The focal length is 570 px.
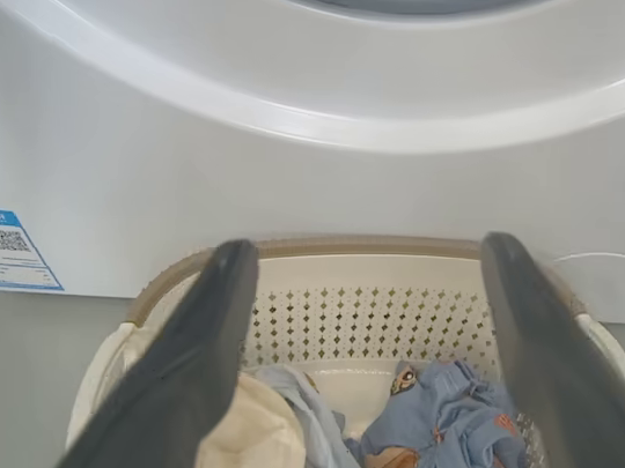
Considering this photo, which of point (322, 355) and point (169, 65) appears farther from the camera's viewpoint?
point (322, 355)

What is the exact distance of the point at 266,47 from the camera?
291mm

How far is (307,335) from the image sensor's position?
45.3 centimetres

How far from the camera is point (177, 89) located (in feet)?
1.01

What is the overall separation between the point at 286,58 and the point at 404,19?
66 millimetres

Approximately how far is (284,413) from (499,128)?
221 mm

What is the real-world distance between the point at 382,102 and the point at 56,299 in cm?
34.0

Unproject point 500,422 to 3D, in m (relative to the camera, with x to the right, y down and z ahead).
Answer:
(0.119, 0.119, 0.371)

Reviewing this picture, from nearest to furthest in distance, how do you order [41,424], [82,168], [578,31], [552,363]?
[552,363], [578,31], [82,168], [41,424]

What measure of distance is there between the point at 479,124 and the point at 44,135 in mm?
244

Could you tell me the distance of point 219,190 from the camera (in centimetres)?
36.3

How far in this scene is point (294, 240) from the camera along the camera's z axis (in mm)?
391

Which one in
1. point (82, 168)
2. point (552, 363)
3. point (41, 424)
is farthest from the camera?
point (41, 424)

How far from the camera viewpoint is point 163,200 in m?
0.38

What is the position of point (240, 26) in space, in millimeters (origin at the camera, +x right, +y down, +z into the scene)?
(-37, -104, 281)

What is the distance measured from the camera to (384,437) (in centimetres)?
42.1

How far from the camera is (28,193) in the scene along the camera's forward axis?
37.8 centimetres

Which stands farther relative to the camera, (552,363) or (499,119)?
(499,119)

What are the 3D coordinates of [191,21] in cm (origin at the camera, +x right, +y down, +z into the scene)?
(-6.0, -10.5, 28.1)

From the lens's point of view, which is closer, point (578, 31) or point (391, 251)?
point (578, 31)

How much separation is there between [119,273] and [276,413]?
0.539 feet

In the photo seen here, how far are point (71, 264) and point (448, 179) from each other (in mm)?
282

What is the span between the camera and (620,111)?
11.36 inches
